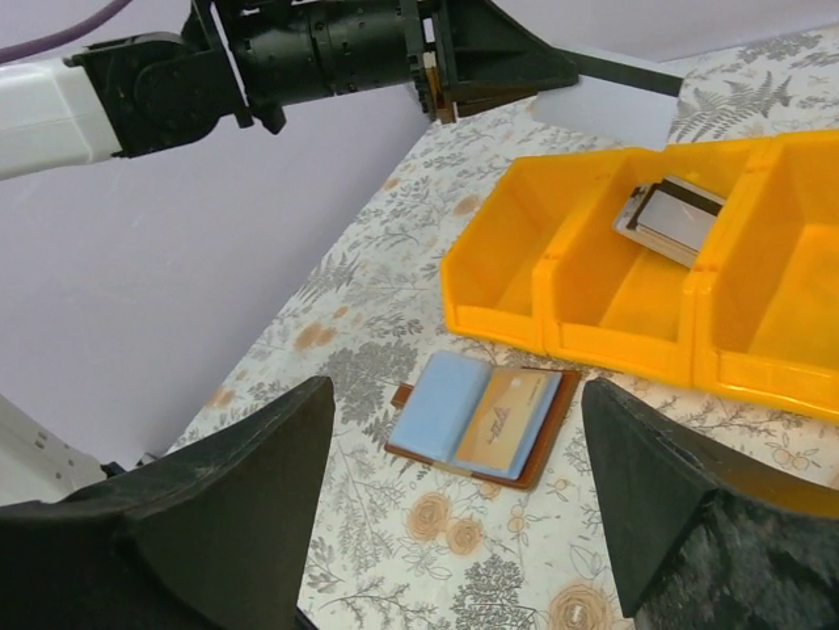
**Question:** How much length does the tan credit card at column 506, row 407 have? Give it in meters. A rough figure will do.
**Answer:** 0.09 meters

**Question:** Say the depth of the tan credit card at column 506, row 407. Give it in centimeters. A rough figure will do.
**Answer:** 46 centimeters

